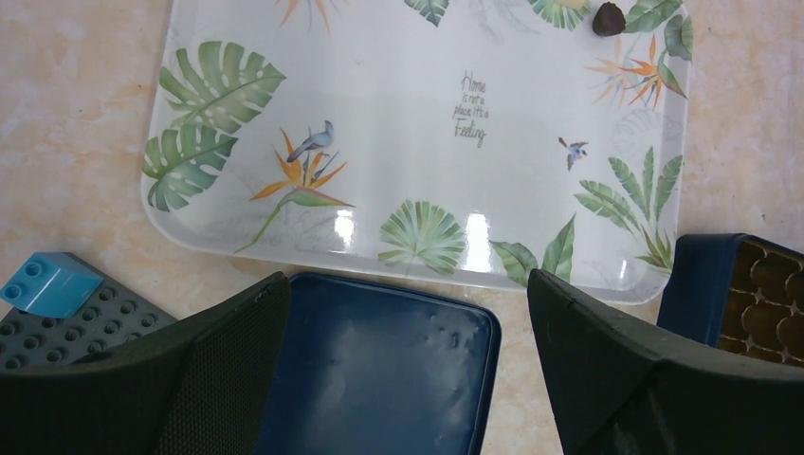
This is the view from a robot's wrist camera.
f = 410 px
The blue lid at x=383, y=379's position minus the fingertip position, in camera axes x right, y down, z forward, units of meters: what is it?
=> (-0.020, 0.103, 0.180)
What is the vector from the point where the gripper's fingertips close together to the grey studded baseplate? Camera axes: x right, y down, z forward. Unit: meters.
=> (-0.202, 0.043, 0.130)
